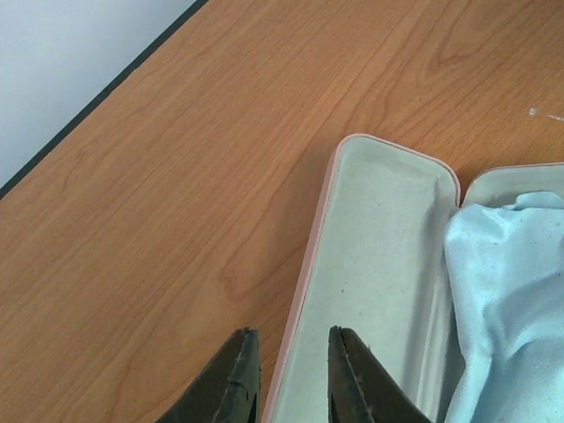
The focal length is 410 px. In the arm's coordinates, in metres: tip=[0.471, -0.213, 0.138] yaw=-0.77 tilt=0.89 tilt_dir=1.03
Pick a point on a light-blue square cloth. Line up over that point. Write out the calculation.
Light-blue square cloth: at (527, 309)
Where the gripper would land: (361, 375)
Error right in the image ~ 0.075 m
Error up in the image ~ 0.024 m
Image right, in the arm's axes = (cos(yaw), sin(yaw)) = (cos(-0.77), sin(-0.77)) = (0.718, -0.696)
Image up, in the arm's axes = (-sin(yaw), cos(yaw)) = (0.696, 0.718)
Move = error right * image right + error up * image up = 0.075 * (0.718, -0.696) + 0.024 * (0.696, 0.718) = (0.071, -0.035) m
New position = tip + move = (0.471, -0.213) + (0.071, -0.035) = (0.542, -0.248) m
Distance to move = sqrt(0.071**2 + (-0.035)**2) = 0.079 m
Lined up already (within 0.02 m)? 0.079 >= 0.02, so no
